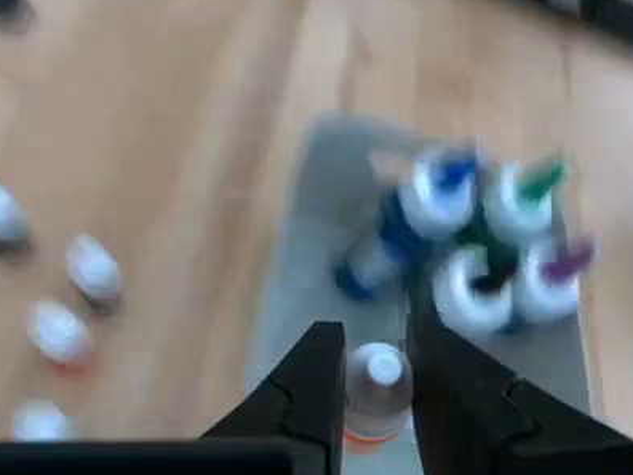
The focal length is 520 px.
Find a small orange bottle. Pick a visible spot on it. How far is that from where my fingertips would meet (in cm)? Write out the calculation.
Where the fingertips would meet: at (374, 333), depth ≈ 10.9 cm
Small orange bottle: at (373, 391), depth ≈ 9.7 cm
Ahead = object depth - fingertip depth = 9.7 - 10.9 = -1.2 cm
Right of the fingertips ≈ -0.1 cm
Down from the fingertips ≈ 0.9 cm
Straight-line distance = √(ahead² + right² + down²) = √((-1.2)² + (-0.1)² + 0.9²) = 1.5 cm
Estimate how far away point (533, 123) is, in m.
0.42
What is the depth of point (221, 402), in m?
0.24
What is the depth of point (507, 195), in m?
0.22
